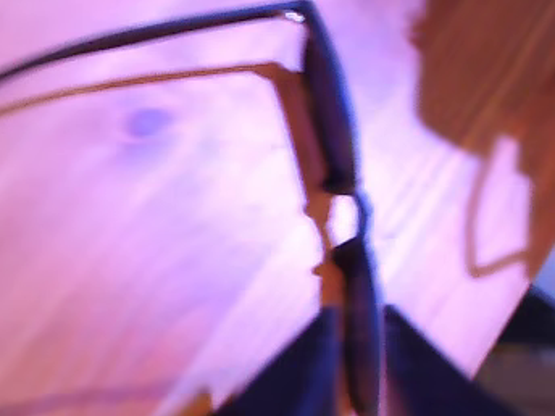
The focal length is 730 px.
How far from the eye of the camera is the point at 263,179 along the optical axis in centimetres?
27.0

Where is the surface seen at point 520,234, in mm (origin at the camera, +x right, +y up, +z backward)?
(94, -10, -278)

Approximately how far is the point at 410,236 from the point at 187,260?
0.271 feet

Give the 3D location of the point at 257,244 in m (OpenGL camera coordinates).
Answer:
(-0.007, -0.013, -0.266)

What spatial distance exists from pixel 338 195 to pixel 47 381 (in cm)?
11.8

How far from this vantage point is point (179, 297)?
26.1cm

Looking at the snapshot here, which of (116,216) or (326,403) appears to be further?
(116,216)

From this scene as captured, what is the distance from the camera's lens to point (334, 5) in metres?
0.284

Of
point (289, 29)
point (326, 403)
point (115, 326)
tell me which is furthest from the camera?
point (289, 29)

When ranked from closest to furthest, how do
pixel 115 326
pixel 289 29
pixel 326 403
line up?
pixel 326 403 → pixel 115 326 → pixel 289 29

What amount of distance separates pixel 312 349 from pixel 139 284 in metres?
0.156

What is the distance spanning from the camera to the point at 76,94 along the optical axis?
0.267 metres

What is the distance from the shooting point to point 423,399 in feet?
0.315

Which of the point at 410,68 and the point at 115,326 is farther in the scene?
the point at 410,68

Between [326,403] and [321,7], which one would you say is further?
[321,7]

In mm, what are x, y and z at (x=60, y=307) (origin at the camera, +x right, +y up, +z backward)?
(-73, -33, -256)

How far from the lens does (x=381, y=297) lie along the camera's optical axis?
26.8 cm

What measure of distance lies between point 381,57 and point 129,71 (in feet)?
0.315

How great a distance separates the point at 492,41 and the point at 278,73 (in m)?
0.090

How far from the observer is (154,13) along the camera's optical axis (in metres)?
0.275

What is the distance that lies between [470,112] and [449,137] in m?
0.014

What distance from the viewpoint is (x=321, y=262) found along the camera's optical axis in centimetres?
26.8

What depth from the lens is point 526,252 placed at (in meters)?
0.277
